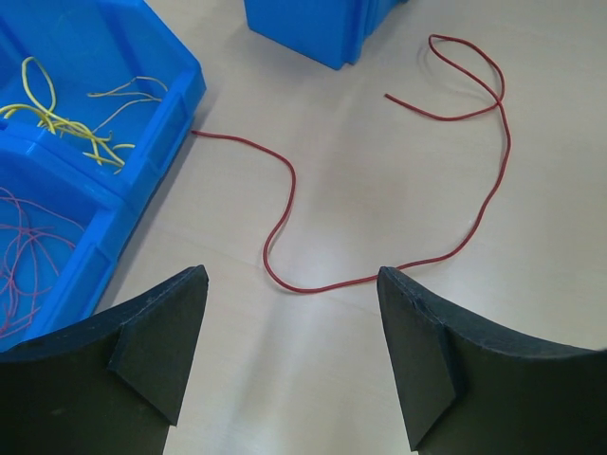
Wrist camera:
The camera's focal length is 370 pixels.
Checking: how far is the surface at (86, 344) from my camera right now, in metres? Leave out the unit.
0.074

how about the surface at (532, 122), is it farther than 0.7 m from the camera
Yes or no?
No

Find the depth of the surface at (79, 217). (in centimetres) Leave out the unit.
31.5

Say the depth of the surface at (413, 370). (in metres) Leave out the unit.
0.104

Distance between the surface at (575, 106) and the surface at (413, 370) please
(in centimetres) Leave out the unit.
43.7

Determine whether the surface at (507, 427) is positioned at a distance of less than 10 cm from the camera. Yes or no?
Yes

